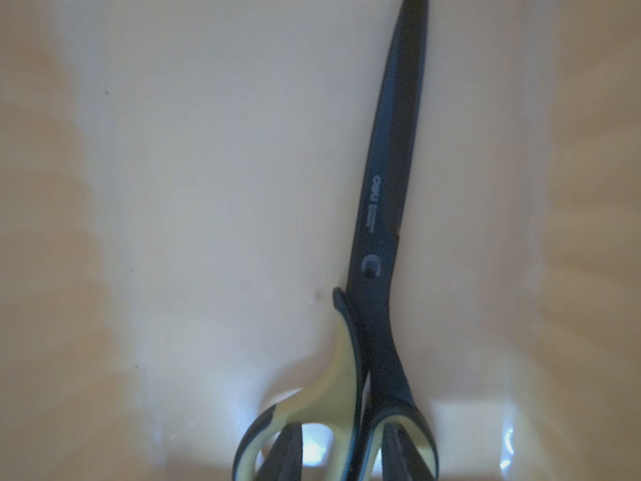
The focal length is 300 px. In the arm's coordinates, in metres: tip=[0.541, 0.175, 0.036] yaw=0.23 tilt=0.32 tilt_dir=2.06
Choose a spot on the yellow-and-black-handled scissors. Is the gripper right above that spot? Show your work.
Yellow-and-black-handled scissors: pixel (329, 402)
Spot straight below the gripper: (346, 426)
Error right in the image ≈ -0.005 m
Error up in the image ≈ 0.008 m
Image right, in the arm's axes = (cos(yaw), sin(yaw)) = (cos(0.23), sin(0.23)) = (0.974, 0.228)
Image up, in the arm's axes = (-sin(yaw), cos(yaw)) = (-0.228, 0.974)
Move = error right * image right + error up * image up = -0.005 * (0.974, 0.228) + 0.008 * (-0.228, 0.974) = (-0.007, 0.007) m
Goal = tip + move = (0.541, 0.175) + (-0.007, 0.007) = (0.534, 0.182) m
Length of the move = sqrt((-0.007)^2 + 0.007^2) = 0.010 m
Lined up (within 0.02 m)? 0.010 < 0.02, so yes
